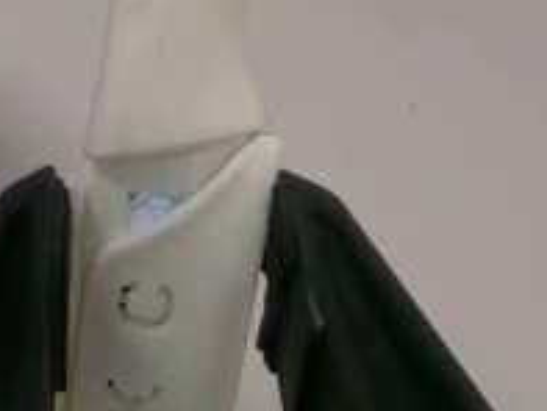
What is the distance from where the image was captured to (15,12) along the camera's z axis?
0.513 m

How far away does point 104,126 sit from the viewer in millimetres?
103

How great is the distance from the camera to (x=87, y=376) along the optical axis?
11.2cm

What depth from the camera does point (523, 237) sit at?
42.0cm

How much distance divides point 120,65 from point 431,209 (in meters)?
0.337

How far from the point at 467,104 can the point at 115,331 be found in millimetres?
396

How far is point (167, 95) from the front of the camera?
10.1 cm

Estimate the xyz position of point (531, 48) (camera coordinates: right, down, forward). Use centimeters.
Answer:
(13.5, -8.4, 52.2)

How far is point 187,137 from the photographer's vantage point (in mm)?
102

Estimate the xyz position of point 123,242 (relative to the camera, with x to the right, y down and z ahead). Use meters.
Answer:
(-0.018, 0.004, 0.106)

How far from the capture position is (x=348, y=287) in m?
0.101

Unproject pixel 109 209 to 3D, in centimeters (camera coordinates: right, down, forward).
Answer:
(-2.0, 0.1, 10.6)

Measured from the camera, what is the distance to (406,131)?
0.464 meters

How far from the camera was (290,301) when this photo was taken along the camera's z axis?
0.106 meters
